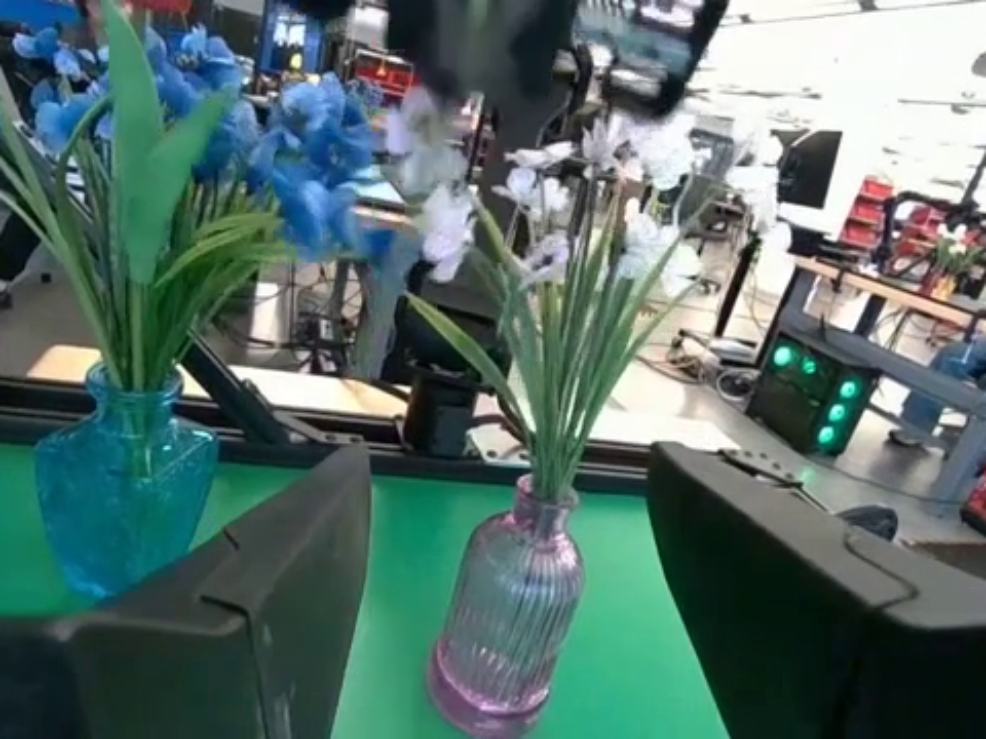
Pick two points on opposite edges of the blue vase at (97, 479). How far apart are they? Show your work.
True size ≈ 8.4 cm
Edge pixels: (36, 464), (203, 505)
Size in the image = √((203 - 36)² + (505 - 464)²) = 172 px
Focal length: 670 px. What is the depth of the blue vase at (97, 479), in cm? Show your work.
Distance = focal length × true size / size in the image = 670 × 8.4 / 172 = 32.7 cm
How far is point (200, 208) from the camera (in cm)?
28.3
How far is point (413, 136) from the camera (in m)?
0.24
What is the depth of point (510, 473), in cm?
56.6
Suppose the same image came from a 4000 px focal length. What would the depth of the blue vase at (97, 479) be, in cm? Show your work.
Distance = focal length × true size / size in the image = 4000 × 8.4 / 172 = 195.3 cm
